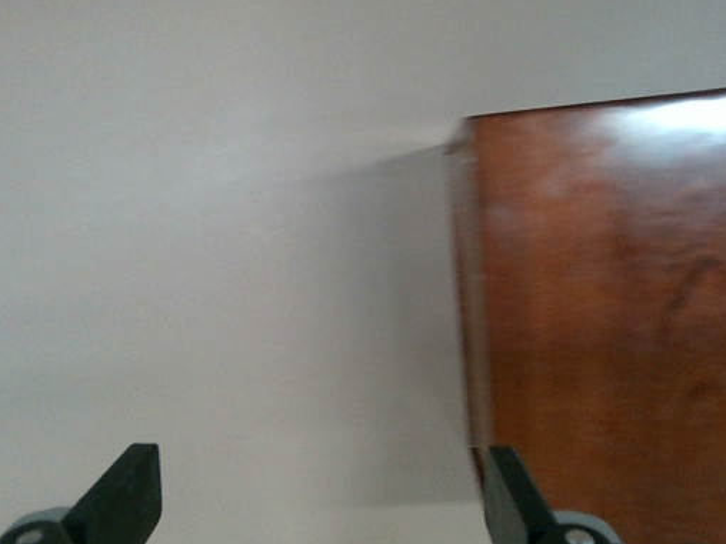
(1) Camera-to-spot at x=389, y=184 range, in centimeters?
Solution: In this image, the depth of the spot at x=389, y=184 is roughly 60.0 cm.
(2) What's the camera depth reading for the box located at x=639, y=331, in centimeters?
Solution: Seen from the camera, the box located at x=639, y=331 lies at a depth of 39.1 cm.
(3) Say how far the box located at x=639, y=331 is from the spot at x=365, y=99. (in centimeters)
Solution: distance from the box located at x=639, y=331 to the spot at x=365, y=99 is roughly 35.8 cm
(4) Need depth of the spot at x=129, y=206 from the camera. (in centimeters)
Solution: The image puts the spot at x=129, y=206 at a depth of 62.5 cm.
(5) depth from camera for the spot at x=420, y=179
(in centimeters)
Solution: The range from the camera to the spot at x=420, y=179 is 59.7 cm.
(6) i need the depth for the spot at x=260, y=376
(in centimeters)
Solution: Looking through the camera, the spot at x=260, y=376 is about 64.1 cm away.
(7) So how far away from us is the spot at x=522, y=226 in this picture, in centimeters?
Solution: The distance between the lens and the spot at x=522, y=226 is 38.8 cm.
